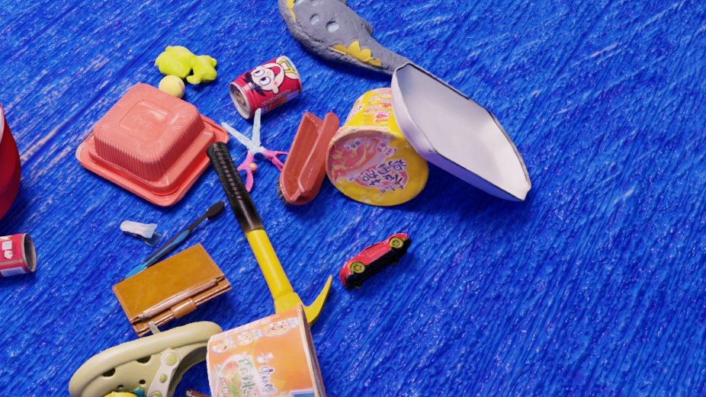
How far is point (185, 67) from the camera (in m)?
1.10
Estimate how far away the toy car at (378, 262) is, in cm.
89.9
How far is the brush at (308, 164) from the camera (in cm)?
96.8
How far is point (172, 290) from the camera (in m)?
0.87
